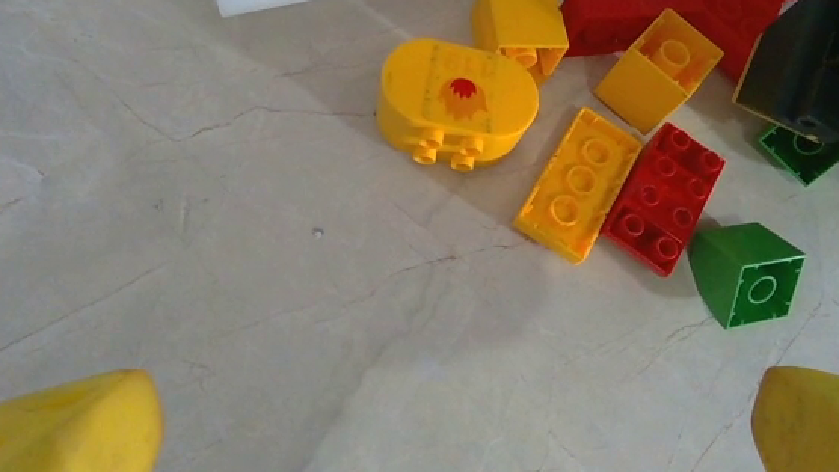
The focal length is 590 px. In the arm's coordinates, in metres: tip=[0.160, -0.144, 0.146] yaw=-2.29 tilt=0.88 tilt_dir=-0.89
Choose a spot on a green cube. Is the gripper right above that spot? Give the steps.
Green cube: pixel (747, 272)
Spot straight below the gripper: (376, 421)
Offset right in the picture ≈ 0.145 m
Offset up in the picture ≈ 0.055 m
Picture right, in the arm's axes = (cos(yaw), sin(yaw)) = (cos(-2.29), sin(-2.29)) = (-0.659, -0.752)
Picture up, in the arm's axes = (-sin(yaw), cos(yaw)) = (0.752, -0.659)
Move = offset right × picture right + offset up × picture up = 0.145 × (-0.659, -0.752) + 0.055 × (0.752, -0.659) = (-0.054, -0.145) m
New position = tip + move = (0.160, -0.144) + (-0.054, -0.145) = (0.106, -0.289) m
Distance to move = √((-0.054)² + (-0.145)²) = 0.155 m
Lined up (within 0.02 m)? 0.155 ≥ 0.02, so no
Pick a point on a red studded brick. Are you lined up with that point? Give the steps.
Red studded brick: pixel (664, 196)
Spot straight below the gripper: (376, 421)
Offset right in the picture ≈ 0.114 m
Offset up in the picture ≈ 0.087 m
Picture right, in the arm's axes = (cos(yaw), sin(yaw)) = (cos(-2.29), sin(-2.29)) = (-0.659, -0.752)
Picture up, in the arm's axes = (-sin(yaw), cos(yaw)) = (0.752, -0.659)
Move = offset right × picture right + offset up × picture up = 0.114 × (-0.659, -0.752) + 0.087 × (0.752, -0.659) = (-0.010, -0.143) m
New position = tip + move = (0.160, -0.144) + (-0.010, -0.143) = (0.150, -0.287) m
Distance to move = √((-0.010)² + (-0.143)²) = 0.143 m
Lined up (within 0.02 m)? 0.143 ≥ 0.02, so no
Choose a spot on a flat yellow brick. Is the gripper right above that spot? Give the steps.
Flat yellow brick: pixel (580, 184)
Spot straight below the gripper: (376, 421)
Offset right in the picture ≈ 0.081 m
Offset up in the picture ≈ 0.093 m
Picture right, in the arm's axes = (cos(yaw), sin(yaw)) = (cos(-2.29), sin(-2.29)) = (-0.659, -0.752)
Picture up, in the arm's axes = (-sin(yaw), cos(yaw)) = (0.752, -0.659)
Move = offset right × picture right + offset up × picture up = 0.081 × (-0.659, -0.752) + 0.093 × (0.752, -0.659) = (0.017, -0.122) m
New position = tip + move = (0.160, -0.144) + (0.017, -0.122) = (0.177, -0.266) m
Distance to move = √(0.017² + (-0.122)²) = 0.123 m
Lined up (within 0.02 m)? 0.123 ≥ 0.02, so no
